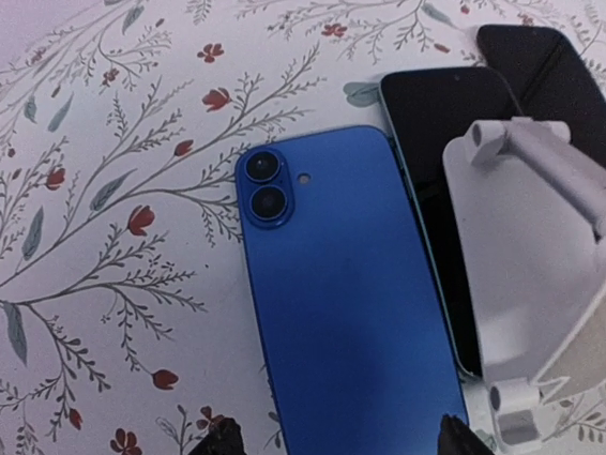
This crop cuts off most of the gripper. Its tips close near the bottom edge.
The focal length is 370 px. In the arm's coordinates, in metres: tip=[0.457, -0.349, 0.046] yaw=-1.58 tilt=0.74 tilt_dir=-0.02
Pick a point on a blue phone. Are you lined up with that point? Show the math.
Blue phone: pixel (355, 342)
Going straight down, the gripper lands at: (340, 417)
Error right in the picture ≈ 0.007 m
Error up in the picture ≈ 0.029 m
Picture right, in the arm's axes = (cos(yaw), sin(yaw)) = (cos(-1.58), sin(-1.58)) = (-0.009, -1.000)
Picture up, in the arm's axes = (-sin(yaw), cos(yaw)) = (1.000, -0.009)
Move = error right · picture right + error up · picture up = 0.007 · (-0.009, -1.000) + 0.029 · (1.000, -0.009) = (0.029, -0.007) m
Target = tip + move = (0.457, -0.349) + (0.029, -0.007) = (0.486, -0.356) m
Length of the move = √(0.029² + (-0.007)²) = 0.030 m
Lined up (within 0.02 m)? 0.030 ≥ 0.02, so no
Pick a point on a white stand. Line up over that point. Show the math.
White stand: pixel (576, 262)
Going straight down, the gripper lands at: (340, 417)
Error right in the picture ≈ 0.097 m
Error up in the picture ≈ 0.056 m
Picture right, in the arm's axes = (cos(yaw), sin(yaw)) = (cos(-1.58), sin(-1.58)) = (-0.009, -1.000)
Picture up, in the arm's axes = (-sin(yaw), cos(yaw)) = (1.000, -0.009)
Move = error right · picture right + error up · picture up = 0.097 · (-0.009, -1.000) + 0.056 · (1.000, -0.009) = (0.055, -0.098) m
Target = tip + move = (0.457, -0.349) + (0.055, -0.098) = (0.512, -0.447) m
Length of the move = √(0.055² + (-0.098)²) = 0.112 m
Lined up to begin with (within 0.02 m)? 0.112 ≥ 0.02, so no
